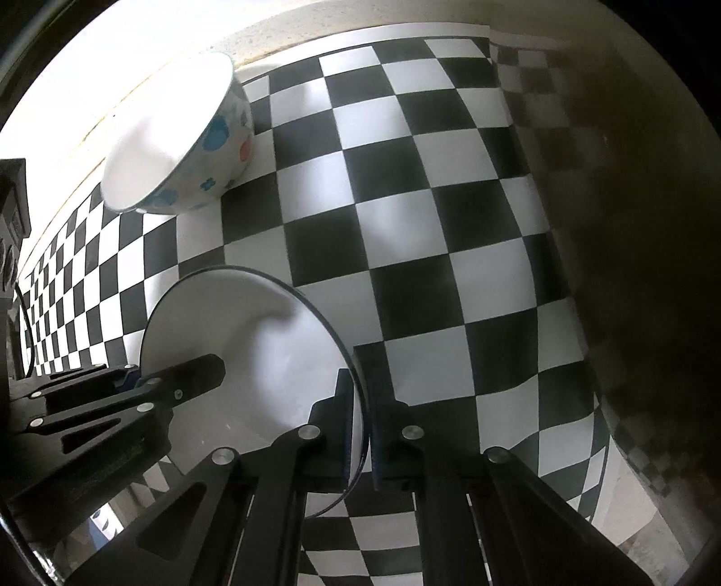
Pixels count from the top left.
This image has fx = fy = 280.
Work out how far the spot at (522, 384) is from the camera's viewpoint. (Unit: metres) Roughly 0.125 metres
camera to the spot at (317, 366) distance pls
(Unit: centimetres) Roughly 14.2 centimetres
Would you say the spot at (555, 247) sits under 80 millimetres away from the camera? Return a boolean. False
